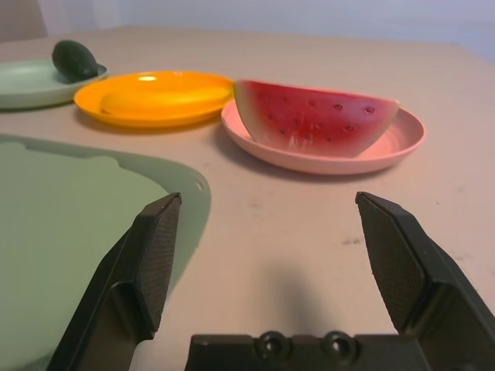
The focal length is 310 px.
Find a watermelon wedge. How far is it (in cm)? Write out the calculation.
Position in the image: (312, 121)
Edge pixels: (239, 112), (384, 130)
Apparent span = sqrt((384 - 239)^2 + (130 - 112)^2) = 146 px
Real span ≈ 12.2 cm
Depth = focal length * real span / apparent span = 310 * 12.2 / 146 = 25.9 cm
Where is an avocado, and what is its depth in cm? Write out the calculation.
Position in the image: (74, 62)
Edge pixels: (55, 66), (92, 54)
Apparent span = sqrt((92 - 55)^2 + (66 - 54)^2) = 39 px
Real span ≈ 5.5 cm
Depth = focal length * real span / apparent span = 310 * 5.5 / 39 = 43.7 cm
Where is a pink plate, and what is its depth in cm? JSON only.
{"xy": [404, 135], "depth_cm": 28.7}
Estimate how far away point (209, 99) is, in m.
0.352
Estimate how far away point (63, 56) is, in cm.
41.9
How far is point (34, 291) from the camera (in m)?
0.151
